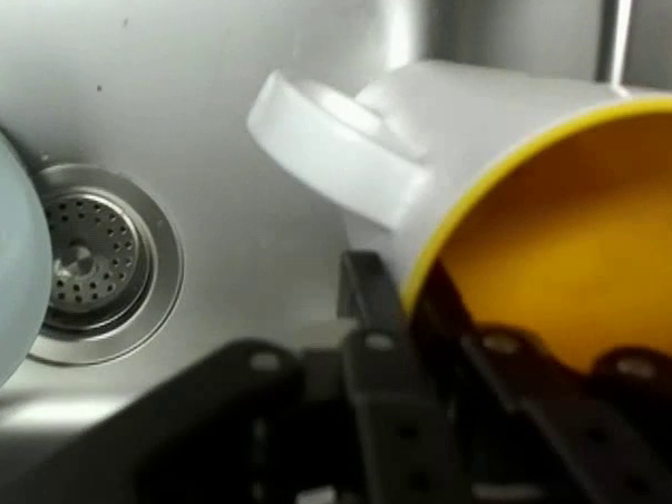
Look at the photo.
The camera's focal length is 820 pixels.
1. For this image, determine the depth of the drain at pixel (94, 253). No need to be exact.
~44 centimetres
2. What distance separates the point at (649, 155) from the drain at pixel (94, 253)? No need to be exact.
~32 centimetres
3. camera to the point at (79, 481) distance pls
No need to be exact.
~9 centimetres
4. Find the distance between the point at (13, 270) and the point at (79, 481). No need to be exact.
~35 centimetres
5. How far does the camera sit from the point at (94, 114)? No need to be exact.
~42 centimetres
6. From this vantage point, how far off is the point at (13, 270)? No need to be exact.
~41 centimetres
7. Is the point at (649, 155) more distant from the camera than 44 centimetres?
no
